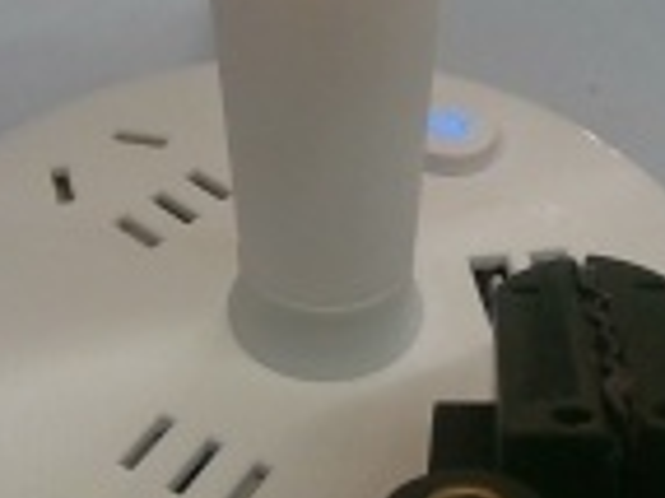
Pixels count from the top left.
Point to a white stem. [332, 53]
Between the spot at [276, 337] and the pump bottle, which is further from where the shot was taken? Not in frame
